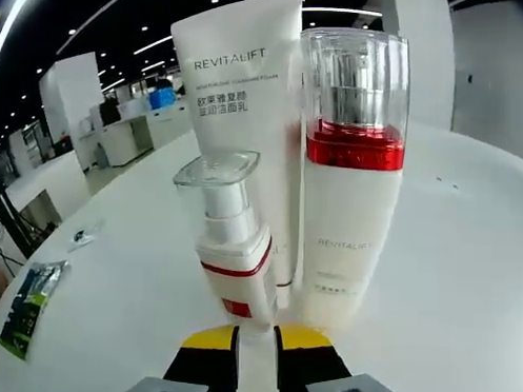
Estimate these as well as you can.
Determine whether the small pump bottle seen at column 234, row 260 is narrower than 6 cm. Yes.
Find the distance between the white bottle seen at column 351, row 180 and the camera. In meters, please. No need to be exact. 0.07 m.
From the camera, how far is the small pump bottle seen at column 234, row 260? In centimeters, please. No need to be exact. Depth: 9 cm.
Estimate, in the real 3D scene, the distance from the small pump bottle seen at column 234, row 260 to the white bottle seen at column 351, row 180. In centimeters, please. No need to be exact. That's roughly 5 cm.
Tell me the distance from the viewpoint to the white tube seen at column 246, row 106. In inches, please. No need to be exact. It's 3 in away.
